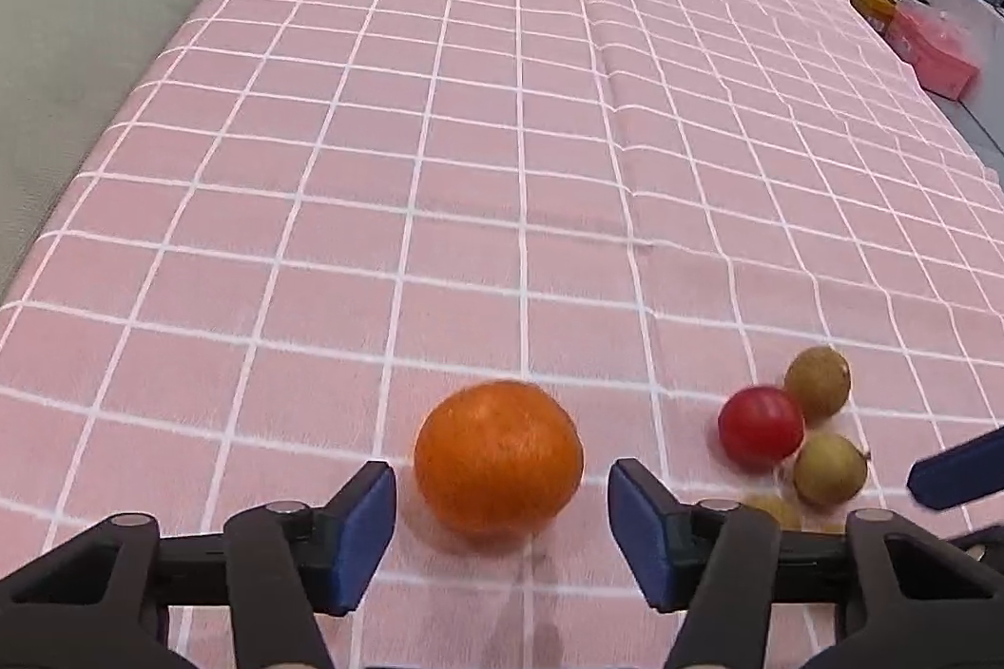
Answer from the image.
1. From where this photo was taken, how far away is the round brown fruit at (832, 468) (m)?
0.221 m from the camera.
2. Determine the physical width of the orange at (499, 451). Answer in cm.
I'd say 4.6 cm.
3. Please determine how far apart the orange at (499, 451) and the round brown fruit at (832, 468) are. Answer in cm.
The distance is about 12.1 cm.
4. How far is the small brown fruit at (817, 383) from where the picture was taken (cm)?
24.8 cm from the camera.
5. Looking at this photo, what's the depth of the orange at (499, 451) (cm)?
Maybe 18.5 cm.
